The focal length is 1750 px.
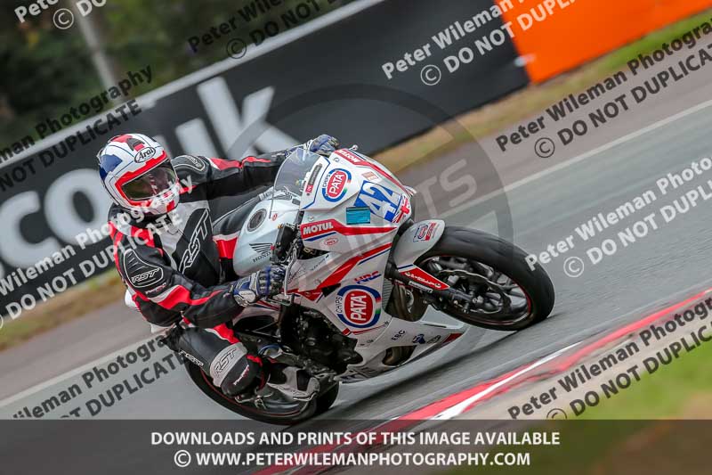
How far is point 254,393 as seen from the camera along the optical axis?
1048cm

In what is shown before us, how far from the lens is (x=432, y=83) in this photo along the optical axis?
18125mm

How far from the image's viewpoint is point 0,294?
17.3m

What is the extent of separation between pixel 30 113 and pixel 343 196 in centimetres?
2959

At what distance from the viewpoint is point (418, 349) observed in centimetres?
994

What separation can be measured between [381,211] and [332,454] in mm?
1514

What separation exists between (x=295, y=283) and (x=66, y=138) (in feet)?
27.6

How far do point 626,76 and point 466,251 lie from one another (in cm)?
952

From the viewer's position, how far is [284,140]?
58.3 feet

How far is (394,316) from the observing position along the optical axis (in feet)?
31.3

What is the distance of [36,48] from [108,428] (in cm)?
2552

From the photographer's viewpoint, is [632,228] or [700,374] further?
[632,228]

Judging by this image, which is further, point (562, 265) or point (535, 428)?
point (562, 265)

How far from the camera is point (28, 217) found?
16922 mm

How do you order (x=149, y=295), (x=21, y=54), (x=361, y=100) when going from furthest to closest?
(x=21, y=54)
(x=361, y=100)
(x=149, y=295)

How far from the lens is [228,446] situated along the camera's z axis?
11.4 metres

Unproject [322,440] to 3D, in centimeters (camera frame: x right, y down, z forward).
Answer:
(-20, 119, 1026)

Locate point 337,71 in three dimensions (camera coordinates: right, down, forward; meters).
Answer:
(-0.19, -1.72, 18.19)

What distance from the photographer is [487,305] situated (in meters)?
9.43

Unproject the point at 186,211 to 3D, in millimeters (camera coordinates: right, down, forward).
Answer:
(-971, -148, 10016)

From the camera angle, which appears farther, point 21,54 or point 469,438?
point 21,54

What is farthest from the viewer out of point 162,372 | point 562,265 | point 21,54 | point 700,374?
point 21,54

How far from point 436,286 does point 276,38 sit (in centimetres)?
956
